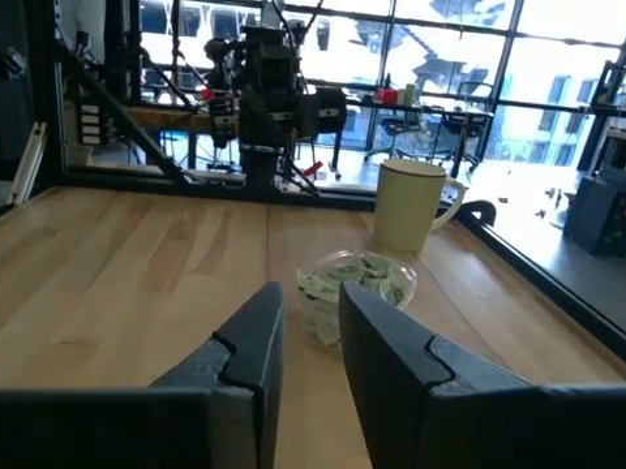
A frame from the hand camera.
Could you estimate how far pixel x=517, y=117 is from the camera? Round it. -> ~15 ft.
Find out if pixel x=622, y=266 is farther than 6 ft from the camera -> Yes.
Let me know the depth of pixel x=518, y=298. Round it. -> ~2 ft.
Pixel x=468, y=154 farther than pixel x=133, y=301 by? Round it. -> ~14 ft.
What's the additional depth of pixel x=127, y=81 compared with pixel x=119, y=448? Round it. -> ~6 ft.
